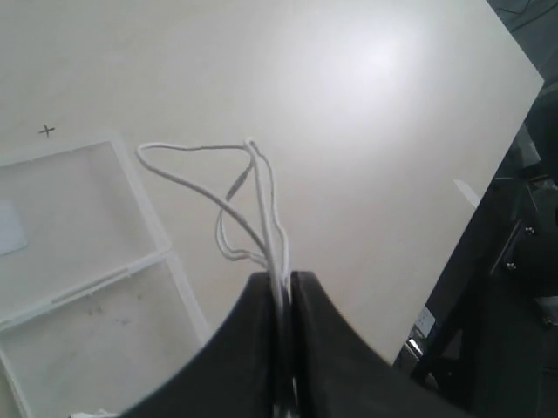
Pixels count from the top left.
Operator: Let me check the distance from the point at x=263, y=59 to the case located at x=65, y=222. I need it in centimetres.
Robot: Around 23.7 cm
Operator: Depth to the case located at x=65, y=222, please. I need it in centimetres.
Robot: Around 27.7 cm
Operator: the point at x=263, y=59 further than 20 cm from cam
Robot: Yes
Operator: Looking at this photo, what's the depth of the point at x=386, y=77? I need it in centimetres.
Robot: Around 51.2 cm
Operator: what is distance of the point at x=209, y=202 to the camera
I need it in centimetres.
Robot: Around 33.5 cm
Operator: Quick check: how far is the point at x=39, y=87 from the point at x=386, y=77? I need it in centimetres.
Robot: Around 36.8 cm
